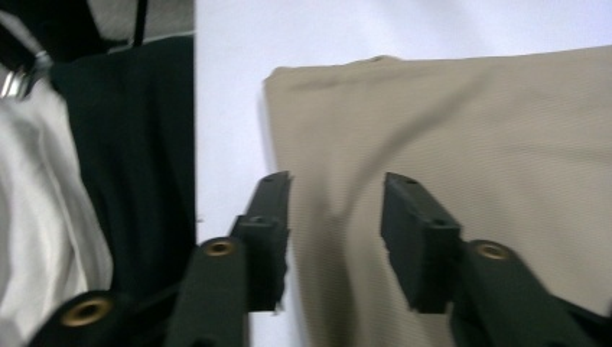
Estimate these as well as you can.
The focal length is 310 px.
Let me know the depth of the tan cloth near column 468, row 122. Use centimeters. 14.9 cm
How far back from the lens is the surface at column 250, row 182, in centimeters? 15.1 cm
Which is at less depth: the surface at column 71, row 19 or the surface at column 313, row 252? The surface at column 313, row 252
Which of these two is further from the camera: the surface at column 166, row 308, the surface at column 322, row 311? The surface at column 322, row 311
farther from camera: the surface at column 378, row 207 than the surface at column 435, row 275? (yes/no) Yes
